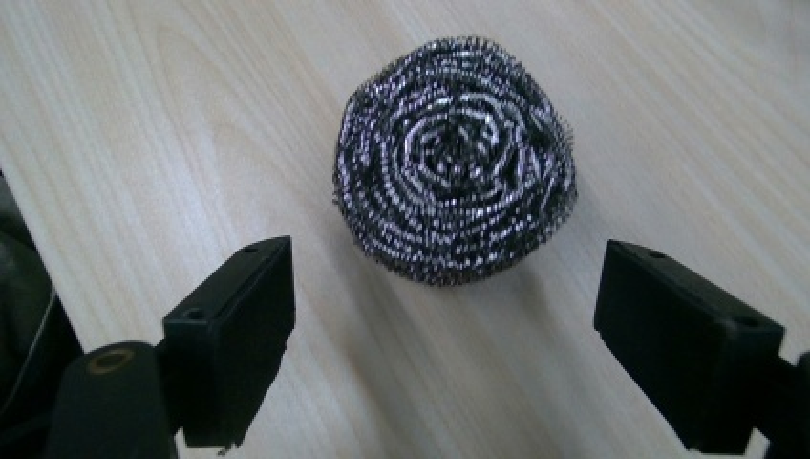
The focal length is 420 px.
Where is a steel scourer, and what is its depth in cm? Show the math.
Location: (455, 159)
Endpoints: (394, 61), (505, 268)
Apparent size = sqrt((505 - 394)^2 + (268 - 61)^2) = 235 px
Real size ≈ 5.5 cm
Distance from the camera = focal length * real size / apparent size = 420 * 5.5 / 235 = 9.8 cm
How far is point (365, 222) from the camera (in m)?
0.096
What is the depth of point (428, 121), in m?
0.094
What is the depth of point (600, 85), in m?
0.134
